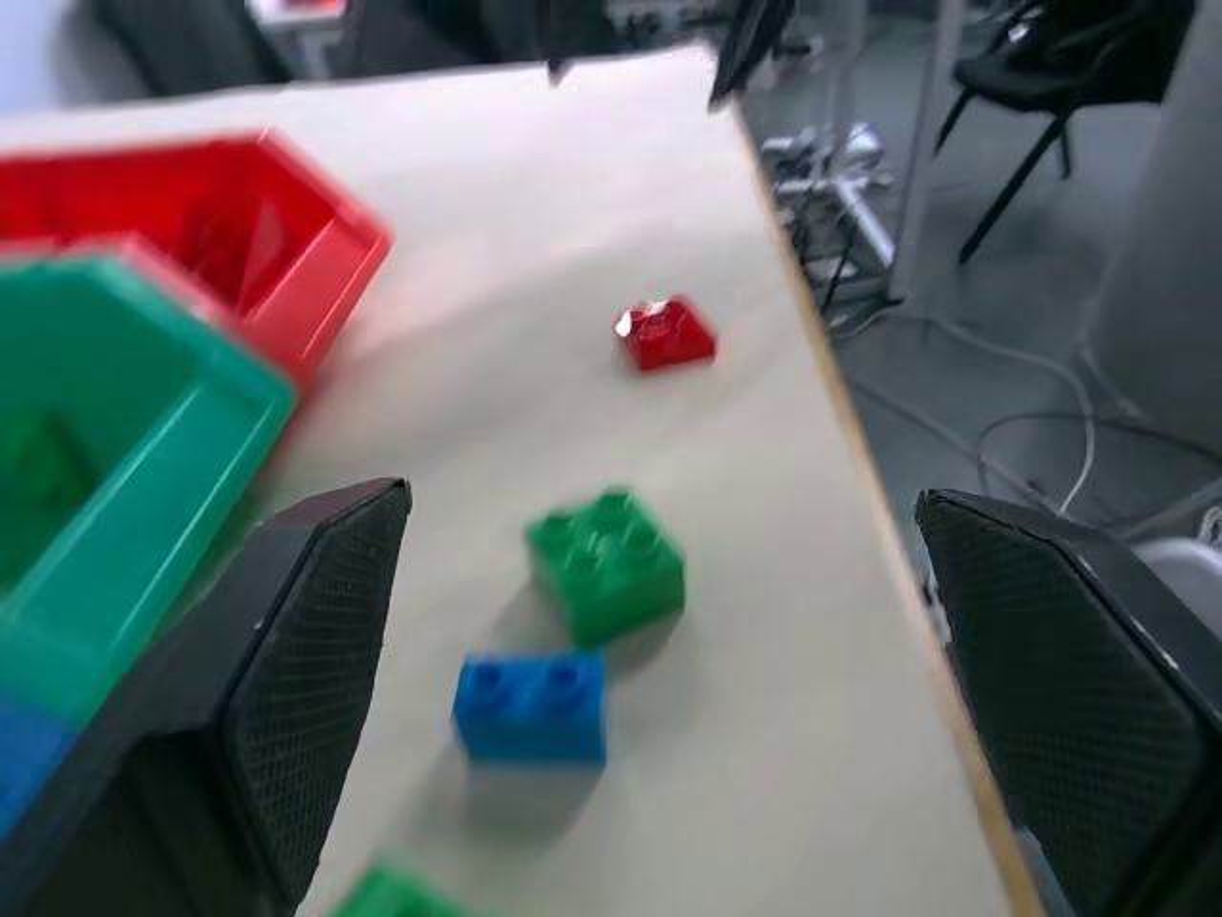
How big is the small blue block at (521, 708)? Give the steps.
Real size: about 3.2 cm
Edges: (453, 708), (602, 708)
Apparent size = 602 - 453 = 149 px
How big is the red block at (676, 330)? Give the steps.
Real size: about 3.3 cm
Edges: (623, 341), (706, 324)
Apparent size = sqrt((706 - 623)^2 + (341 - 324)^2) = 85 px
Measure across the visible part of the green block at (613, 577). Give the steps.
Real size: about 3.6 cm
Edges: (583, 506), (635, 627)
Apparent size = sqrt((635 - 583)^2 + (627 - 506)^2) = 132 px
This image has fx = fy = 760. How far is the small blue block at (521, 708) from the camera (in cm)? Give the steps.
Depth = focal length * real size / apparent size = 760 * 3.2 / 149 = 16.3 cm
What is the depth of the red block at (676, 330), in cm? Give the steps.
Depth = focal length * real size / apparent size = 760 * 3.3 / 85 = 29.5 cm
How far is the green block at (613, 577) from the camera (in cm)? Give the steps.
Depth = focal length * real size / apparent size = 760 * 3.6 / 132 = 20.7 cm
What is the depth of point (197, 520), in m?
0.198
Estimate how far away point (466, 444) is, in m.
0.267
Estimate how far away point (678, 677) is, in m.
0.187
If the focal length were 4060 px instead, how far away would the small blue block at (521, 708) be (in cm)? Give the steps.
Depth = focal length * real size / apparent size = 4060 * 3.2 / 149 = 87.2 cm
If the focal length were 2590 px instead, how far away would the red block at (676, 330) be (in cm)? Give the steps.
Depth = focal length * real size / apparent size = 2590 * 3.3 / 85 = 100.6 cm
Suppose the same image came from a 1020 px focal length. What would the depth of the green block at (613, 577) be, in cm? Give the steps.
Depth = focal length * real size / apparent size = 1020 * 3.6 / 132 = 27.8 cm
